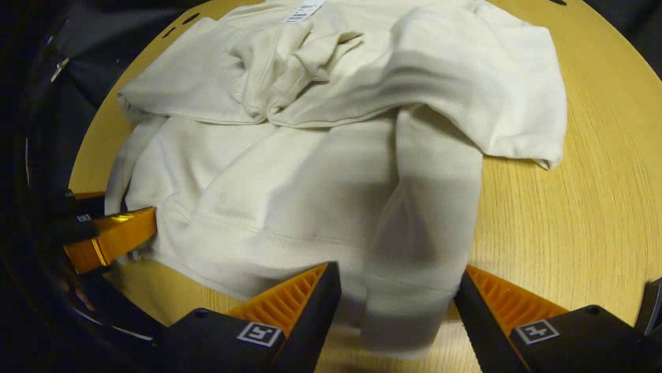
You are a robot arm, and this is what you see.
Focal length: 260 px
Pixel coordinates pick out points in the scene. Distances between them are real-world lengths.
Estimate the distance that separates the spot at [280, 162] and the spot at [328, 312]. About 111 millimeters.
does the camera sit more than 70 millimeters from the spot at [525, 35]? Yes.
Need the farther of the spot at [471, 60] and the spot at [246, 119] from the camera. The spot at [246, 119].
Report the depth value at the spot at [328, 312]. About 113 millimeters.
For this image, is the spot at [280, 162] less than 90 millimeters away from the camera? No.
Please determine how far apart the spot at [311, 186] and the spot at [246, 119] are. About 103 millimeters.
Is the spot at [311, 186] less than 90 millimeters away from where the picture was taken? No.
